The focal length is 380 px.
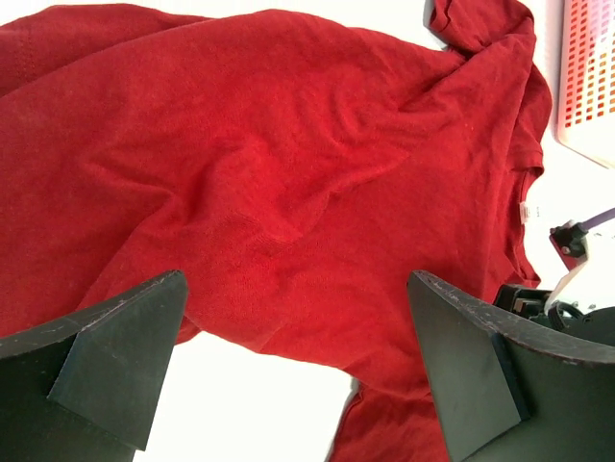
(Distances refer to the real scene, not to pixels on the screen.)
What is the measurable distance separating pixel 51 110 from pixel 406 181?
277mm

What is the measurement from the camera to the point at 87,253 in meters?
0.203

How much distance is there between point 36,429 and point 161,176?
164mm

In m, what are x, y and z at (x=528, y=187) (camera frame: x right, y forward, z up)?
(0.271, 0.464, 0.061)

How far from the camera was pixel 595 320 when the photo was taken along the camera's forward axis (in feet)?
0.665

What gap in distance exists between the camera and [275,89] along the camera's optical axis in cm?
27.1

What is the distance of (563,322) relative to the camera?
24.8cm

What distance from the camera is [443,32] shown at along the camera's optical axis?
0.377 meters

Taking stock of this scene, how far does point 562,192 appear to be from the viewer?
0.516m

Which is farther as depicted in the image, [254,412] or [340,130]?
[340,130]

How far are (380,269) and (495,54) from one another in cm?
26.0

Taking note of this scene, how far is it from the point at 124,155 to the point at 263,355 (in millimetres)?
167

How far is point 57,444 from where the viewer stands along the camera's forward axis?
0.076m

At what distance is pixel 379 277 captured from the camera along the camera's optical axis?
0.326 meters

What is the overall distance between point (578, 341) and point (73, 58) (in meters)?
0.243

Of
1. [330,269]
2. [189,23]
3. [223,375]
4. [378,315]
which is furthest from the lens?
[378,315]

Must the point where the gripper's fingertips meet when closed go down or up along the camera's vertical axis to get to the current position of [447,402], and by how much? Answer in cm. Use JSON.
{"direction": "down", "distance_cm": 3.3}

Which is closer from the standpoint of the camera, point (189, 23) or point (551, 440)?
point (551, 440)

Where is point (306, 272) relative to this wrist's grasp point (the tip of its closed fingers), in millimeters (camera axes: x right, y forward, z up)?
(3, 124, -10)

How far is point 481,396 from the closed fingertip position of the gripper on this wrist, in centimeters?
8.0

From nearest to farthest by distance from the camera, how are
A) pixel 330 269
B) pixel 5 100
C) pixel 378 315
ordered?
pixel 5 100, pixel 330 269, pixel 378 315

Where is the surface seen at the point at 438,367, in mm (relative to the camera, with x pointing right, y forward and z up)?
(41, 118, -41)

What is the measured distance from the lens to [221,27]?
0.768 feet

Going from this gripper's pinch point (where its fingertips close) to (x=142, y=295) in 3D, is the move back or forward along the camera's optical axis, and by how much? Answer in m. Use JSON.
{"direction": "back", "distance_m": 0.036}

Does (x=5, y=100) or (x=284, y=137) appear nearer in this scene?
(x=5, y=100)

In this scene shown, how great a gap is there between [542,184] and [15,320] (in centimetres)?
55.5

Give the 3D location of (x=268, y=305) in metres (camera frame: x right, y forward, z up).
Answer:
(-0.028, 0.253, -0.046)
